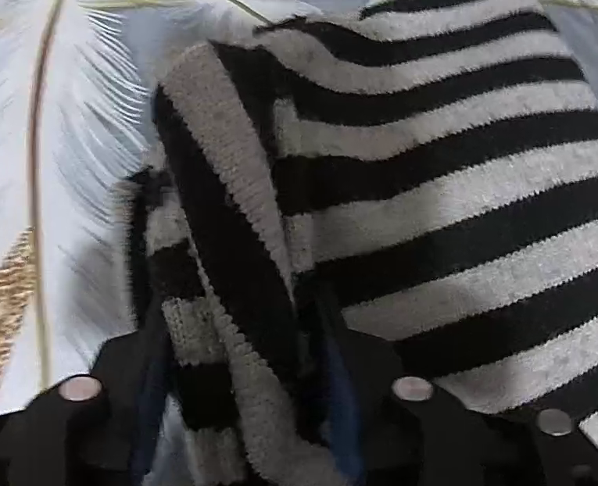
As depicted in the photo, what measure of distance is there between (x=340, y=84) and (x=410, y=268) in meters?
0.068

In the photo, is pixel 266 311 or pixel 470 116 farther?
pixel 470 116

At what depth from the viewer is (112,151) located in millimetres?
171

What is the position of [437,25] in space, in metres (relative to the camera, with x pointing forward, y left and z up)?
(0.191, -0.063, 0.093)

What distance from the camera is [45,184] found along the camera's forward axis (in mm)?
159

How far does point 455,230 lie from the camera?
0.148m

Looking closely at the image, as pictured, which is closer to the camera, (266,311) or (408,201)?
(266,311)

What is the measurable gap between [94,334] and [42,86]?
103mm

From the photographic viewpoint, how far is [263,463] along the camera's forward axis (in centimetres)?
11.1

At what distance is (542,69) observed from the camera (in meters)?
0.173

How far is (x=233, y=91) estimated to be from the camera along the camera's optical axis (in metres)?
0.126

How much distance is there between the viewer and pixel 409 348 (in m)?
0.137

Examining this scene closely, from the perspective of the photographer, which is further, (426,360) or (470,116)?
(470,116)

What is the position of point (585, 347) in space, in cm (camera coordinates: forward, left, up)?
(13.9, -9.7, -3.8)

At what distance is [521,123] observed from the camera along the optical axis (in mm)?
162

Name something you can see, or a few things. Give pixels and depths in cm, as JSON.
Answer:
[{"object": "striped garment", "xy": [465, 216], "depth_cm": 14.9}]

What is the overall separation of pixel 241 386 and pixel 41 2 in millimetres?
191
